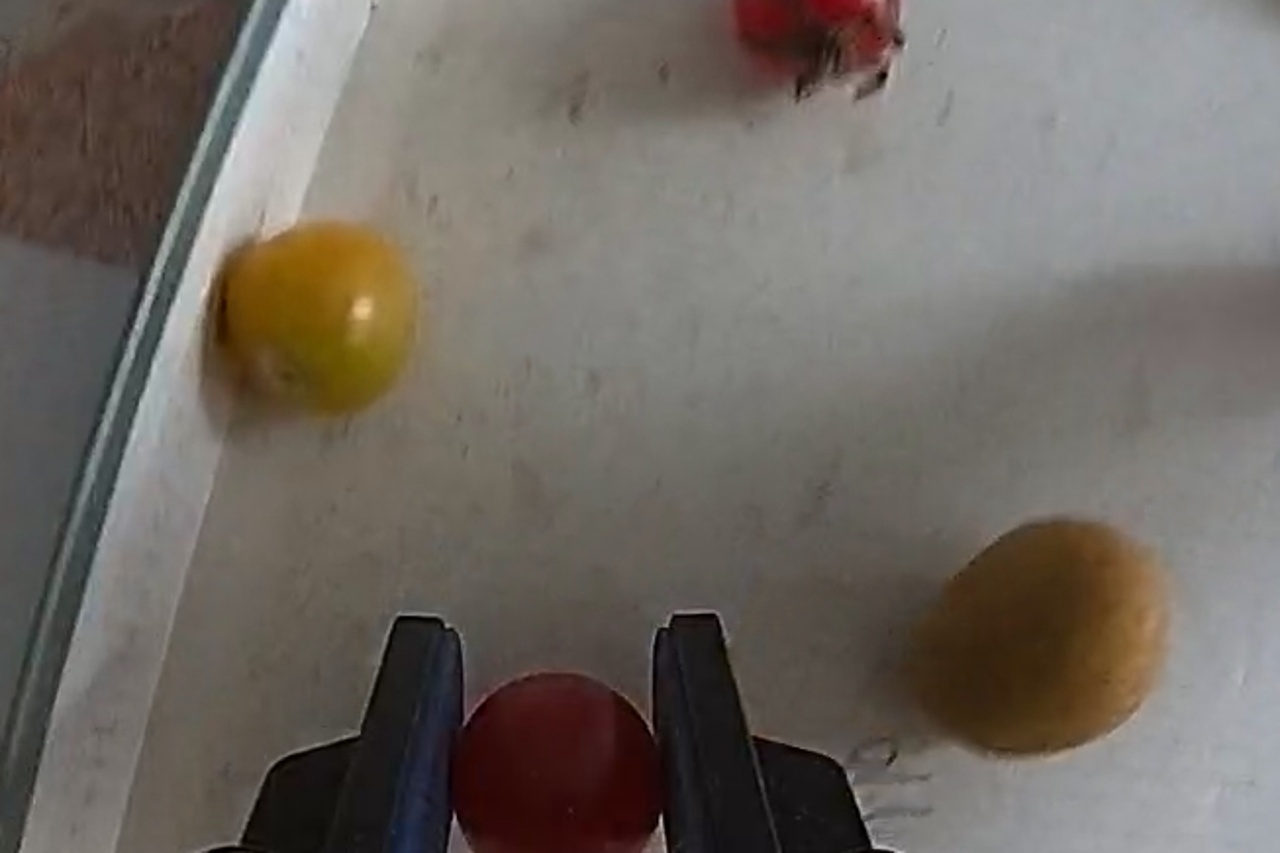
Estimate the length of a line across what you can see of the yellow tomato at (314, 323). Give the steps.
Actual span ≈ 2.2 cm
Edges: (314, 220), (314, 418)
Apparent span = 418 - 220 = 198 px
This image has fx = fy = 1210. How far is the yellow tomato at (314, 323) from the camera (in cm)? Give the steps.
Depth = focal length × actual span / apparent span = 1210 × 2.2 / 198 = 13.4 cm
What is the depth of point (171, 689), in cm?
13.3
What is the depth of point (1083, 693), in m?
0.11
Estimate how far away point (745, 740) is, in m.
0.10
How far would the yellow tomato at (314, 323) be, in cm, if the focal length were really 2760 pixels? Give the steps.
Depth = focal length × actual span / apparent span = 2760 × 2.2 / 198 = 30.7 cm
